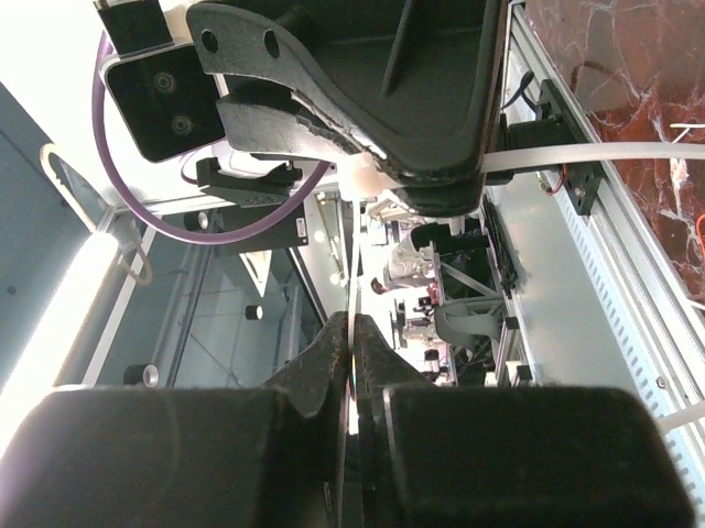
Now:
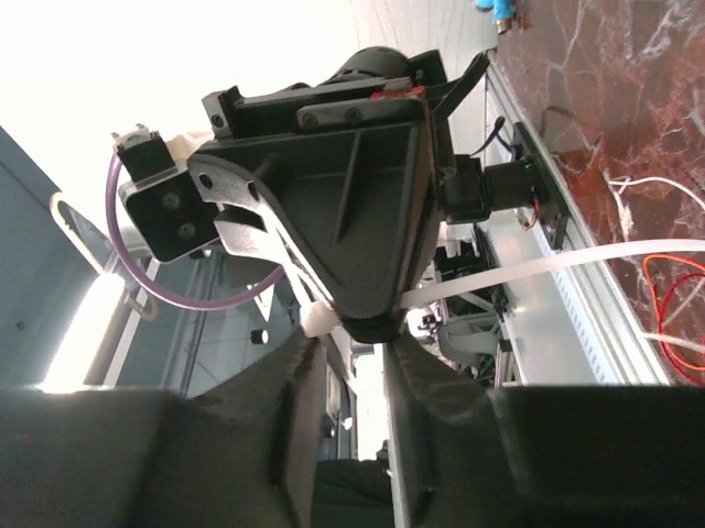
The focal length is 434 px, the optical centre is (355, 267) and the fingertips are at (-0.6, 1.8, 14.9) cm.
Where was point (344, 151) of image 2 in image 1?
[394, 2]
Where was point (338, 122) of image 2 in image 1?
out of view
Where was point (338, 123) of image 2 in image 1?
out of view
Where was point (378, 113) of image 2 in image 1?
out of view
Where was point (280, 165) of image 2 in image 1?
[308, 21]
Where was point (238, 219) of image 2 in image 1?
[247, 100]
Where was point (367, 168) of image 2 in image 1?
[424, 25]
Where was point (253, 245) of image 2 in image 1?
[266, 136]
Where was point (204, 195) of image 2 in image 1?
[206, 65]
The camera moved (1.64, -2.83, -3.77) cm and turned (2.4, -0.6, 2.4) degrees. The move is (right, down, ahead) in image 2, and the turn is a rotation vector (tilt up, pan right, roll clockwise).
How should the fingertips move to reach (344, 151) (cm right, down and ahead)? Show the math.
Same point in image 1: (394, 2)
Lens distortion: small
With the camera's turn undone = (394, 2) rotated by (-2.4, 0.6, -2.4) degrees = (387, 25)
Parallax in y = 25 − 151 = -126 px
Pixels from centre = 25 − 267 = -242 px
Depth = (focal length × move down − pixels from centre × move ahead) / parallax = (434 × (-2.83) − (-242) × (-3.77)) / (-126) = (-1228.22 − 912.34) / (-126) = -2140.56 / (-126) = 17.0 cm
Right of the camera = (x − centre x) × depth / focal length = (344 − 355) × 17.0 / 434 = -0.4 cm
Down from the camera = (y − centre y) × depth / focal length = (151 − 267) × 17.0 / 434 = -4.5 cm
Offset = (right, down, depth) − fingertips = (-0.4, -4.5, 17.0) − (-0.6, 1.8, 14.9) = (0.2, -6.3, 2.1) cm
Between the fingers? no
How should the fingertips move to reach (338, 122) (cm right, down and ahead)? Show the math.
Same point in image 1: out of view, so can't triangulate
Depth by eye ≈ 16.2 cm
Right of the camera = (x − centre x) × depth / focal length = (338 − 355) × 16.2 / 434 = -0.6 cm
Down from the camera = (y − centre y) × depth / focal length = (122 − 267) × 16.2 / 434 = -5.4 cm
Offset = (right, down, depth) − fingertips = (-0.6, -5.4, 16.2) − (-0.6, 1.8, 14.9) = (0.0, -7.2, 1.3) cm
Between the fingers? no
